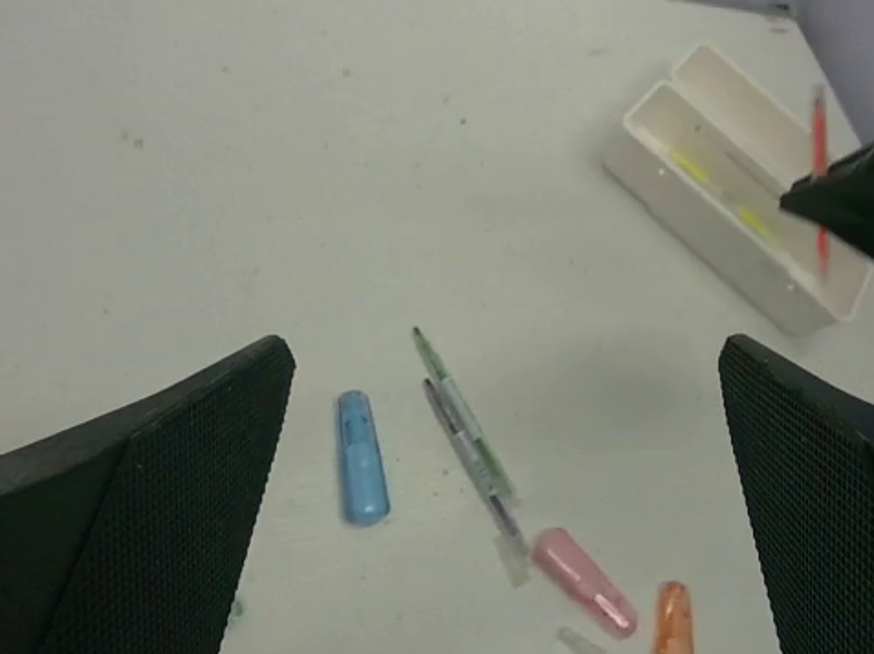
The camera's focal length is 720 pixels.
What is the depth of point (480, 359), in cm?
53.6
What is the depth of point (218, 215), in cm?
50.7
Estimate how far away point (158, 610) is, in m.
0.097
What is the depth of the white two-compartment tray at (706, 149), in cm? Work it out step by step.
True size ≈ 27.6 cm
Edge pixels: (645, 96), (862, 291)
Size in the image = √((862 - 645)² + (291 - 96)²) = 292 px
Distance from the camera = focal length · true size / size in the image = 720 · 27.6 / 292 = 68.1 cm
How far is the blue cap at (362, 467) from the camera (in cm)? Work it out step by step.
True size ≈ 8.6 cm
Edge pixels: (354, 390), (368, 525)
Size in the image = √((368 - 354)² + (525 - 390)²) = 136 px
Distance from the camera = focal length · true size / size in the image = 720 · 8.6 / 136 = 45.5 cm
